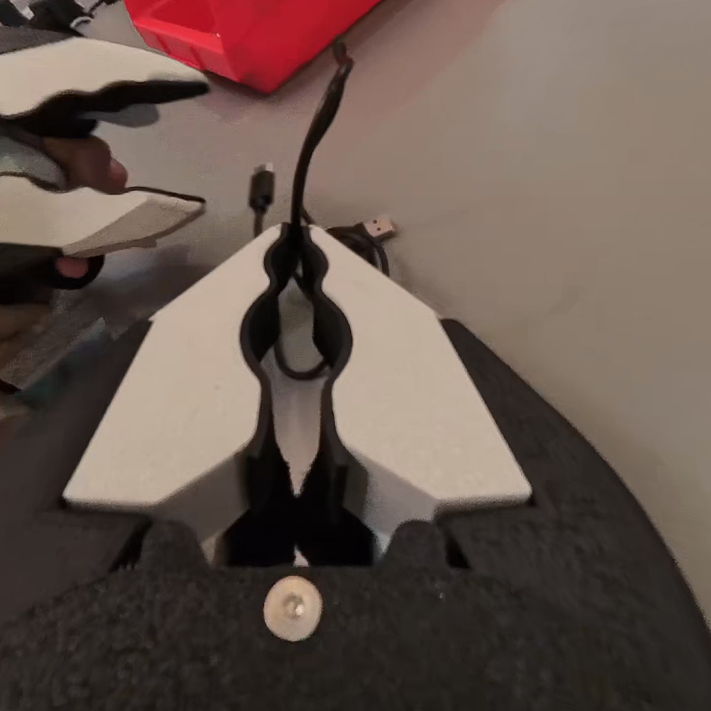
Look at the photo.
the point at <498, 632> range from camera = 6 centimetres
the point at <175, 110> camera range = 39 centimetres
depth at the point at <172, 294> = 27 centimetres
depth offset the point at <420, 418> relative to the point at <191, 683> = 3 centimetres
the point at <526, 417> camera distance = 8 centimetres
